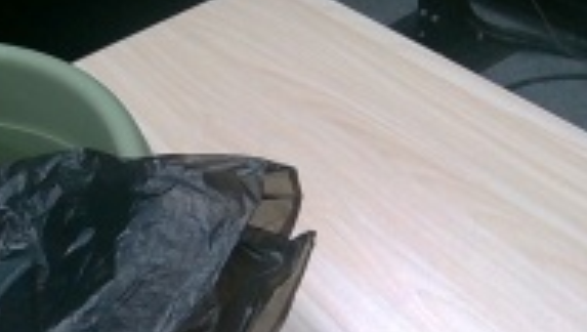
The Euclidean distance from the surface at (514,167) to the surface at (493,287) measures 0.10 m.
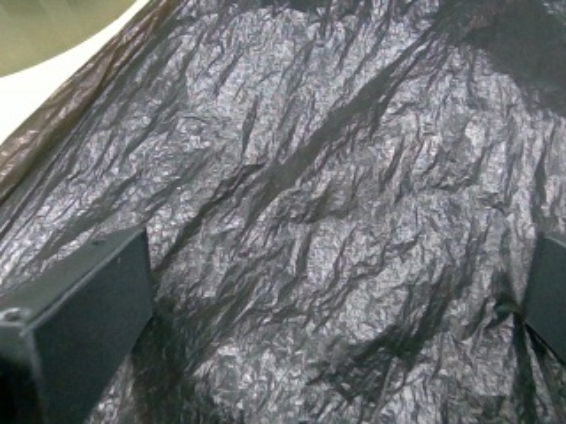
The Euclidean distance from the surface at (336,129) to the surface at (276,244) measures 0.05 m.
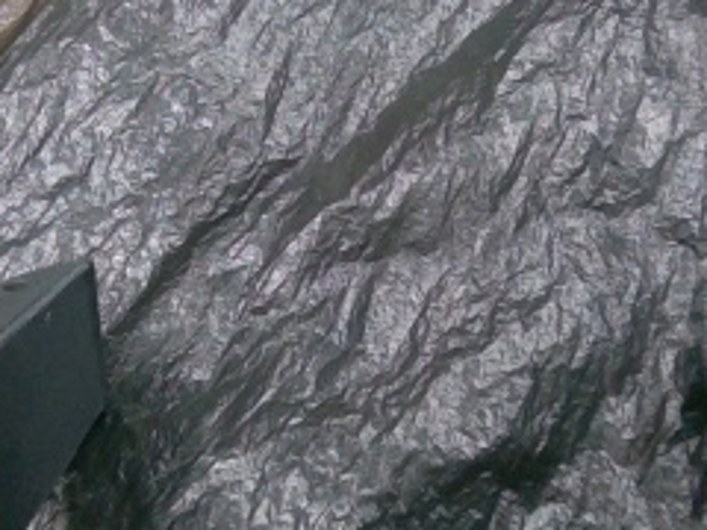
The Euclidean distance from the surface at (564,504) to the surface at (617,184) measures 0.05 m.
